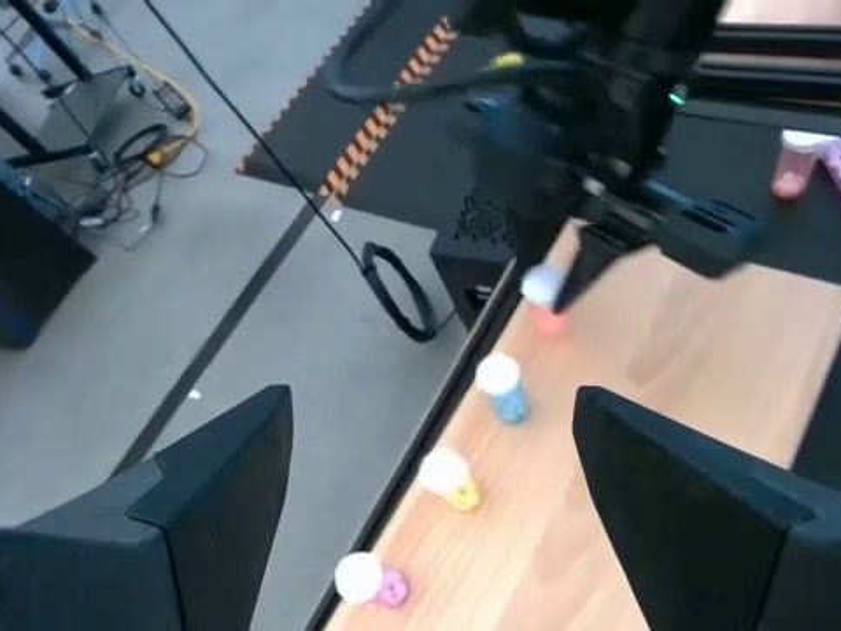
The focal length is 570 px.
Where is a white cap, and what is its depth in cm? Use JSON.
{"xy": [360, 572], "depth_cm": 32.1}
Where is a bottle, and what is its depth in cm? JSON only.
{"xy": [803, 142], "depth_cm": 41.2}
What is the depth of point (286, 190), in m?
2.074
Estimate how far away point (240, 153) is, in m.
2.300
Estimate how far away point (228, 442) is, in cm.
8.0
